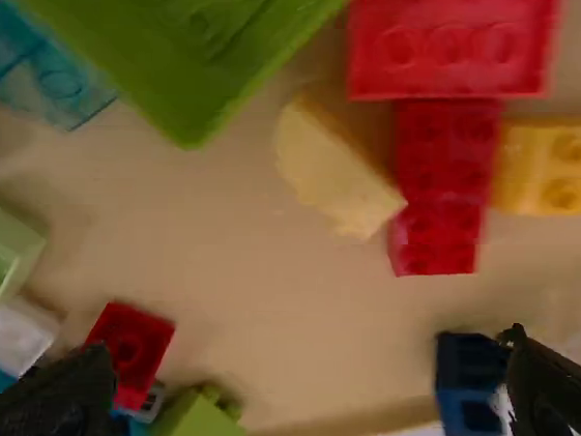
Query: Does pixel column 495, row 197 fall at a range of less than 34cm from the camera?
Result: Yep.
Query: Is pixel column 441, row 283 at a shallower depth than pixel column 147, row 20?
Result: Nope.
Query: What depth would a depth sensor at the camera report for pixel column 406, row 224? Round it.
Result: 14cm.
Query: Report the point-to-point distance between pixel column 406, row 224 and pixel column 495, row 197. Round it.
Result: 3cm.
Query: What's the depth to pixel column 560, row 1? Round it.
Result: 12cm.
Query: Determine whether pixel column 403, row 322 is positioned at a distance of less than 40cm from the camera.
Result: Yep.
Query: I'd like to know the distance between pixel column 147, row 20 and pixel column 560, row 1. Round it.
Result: 12cm.
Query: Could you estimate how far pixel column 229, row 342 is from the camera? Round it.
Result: 19cm.
